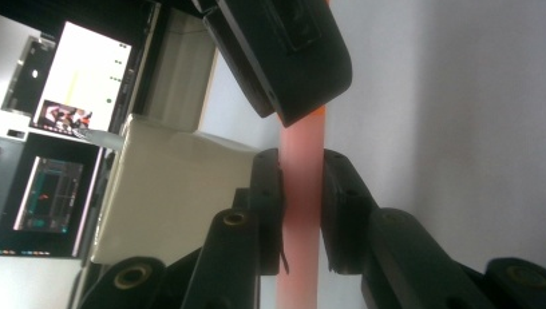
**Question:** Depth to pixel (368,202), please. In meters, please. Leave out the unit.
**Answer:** 0.076

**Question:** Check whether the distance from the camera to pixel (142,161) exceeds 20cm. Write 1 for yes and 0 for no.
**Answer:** 0

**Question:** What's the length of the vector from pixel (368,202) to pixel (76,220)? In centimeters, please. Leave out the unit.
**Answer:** 198.9

